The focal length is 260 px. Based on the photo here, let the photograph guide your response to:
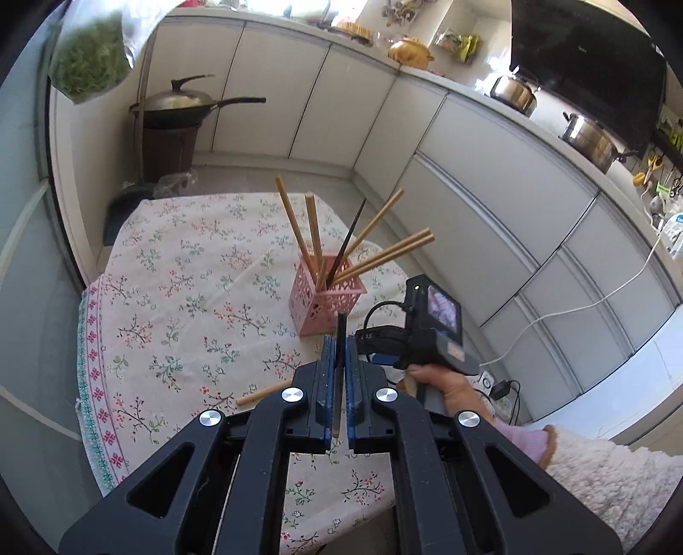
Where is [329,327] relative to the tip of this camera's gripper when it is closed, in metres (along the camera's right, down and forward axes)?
(-0.018, 0.038, 0.262)

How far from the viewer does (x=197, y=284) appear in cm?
36.6

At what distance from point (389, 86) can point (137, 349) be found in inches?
57.93

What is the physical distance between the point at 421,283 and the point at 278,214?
37.7 centimetres

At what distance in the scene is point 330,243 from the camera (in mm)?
545

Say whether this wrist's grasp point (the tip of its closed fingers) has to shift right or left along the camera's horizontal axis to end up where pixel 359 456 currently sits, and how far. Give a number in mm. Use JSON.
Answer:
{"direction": "right", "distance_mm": 23}

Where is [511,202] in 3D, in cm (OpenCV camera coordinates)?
(56.0, -25.4, 71.4)

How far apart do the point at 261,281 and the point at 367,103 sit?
1194 millimetres

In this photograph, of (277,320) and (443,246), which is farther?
(443,246)

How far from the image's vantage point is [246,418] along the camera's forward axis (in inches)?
2.76

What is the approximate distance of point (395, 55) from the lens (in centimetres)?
95.2

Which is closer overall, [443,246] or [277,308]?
[277,308]

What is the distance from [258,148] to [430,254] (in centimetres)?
95.0

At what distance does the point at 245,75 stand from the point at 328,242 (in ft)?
2.985

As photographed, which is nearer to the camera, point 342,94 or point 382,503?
point 382,503

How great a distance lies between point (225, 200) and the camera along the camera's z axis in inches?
20.29

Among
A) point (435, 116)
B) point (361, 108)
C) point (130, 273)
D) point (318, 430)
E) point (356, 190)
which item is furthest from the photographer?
point (356, 190)

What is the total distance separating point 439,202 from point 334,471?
3.247ft

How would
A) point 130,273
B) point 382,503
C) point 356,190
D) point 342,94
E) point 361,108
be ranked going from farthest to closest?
point 356,190, point 361,108, point 342,94, point 130,273, point 382,503

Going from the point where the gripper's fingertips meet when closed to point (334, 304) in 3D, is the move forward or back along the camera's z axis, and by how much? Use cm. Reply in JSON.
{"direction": "forward", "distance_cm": 21.6}

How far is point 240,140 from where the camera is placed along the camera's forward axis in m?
1.058

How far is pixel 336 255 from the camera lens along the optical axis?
38.1 centimetres

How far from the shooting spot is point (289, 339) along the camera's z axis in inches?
14.52

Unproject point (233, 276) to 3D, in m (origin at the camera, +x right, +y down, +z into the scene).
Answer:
(-0.175, -0.005, 0.403)

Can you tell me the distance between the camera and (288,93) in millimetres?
960

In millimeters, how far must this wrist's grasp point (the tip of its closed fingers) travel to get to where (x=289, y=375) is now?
233

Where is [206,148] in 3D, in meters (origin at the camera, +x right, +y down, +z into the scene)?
(-0.633, -0.614, 1.006)
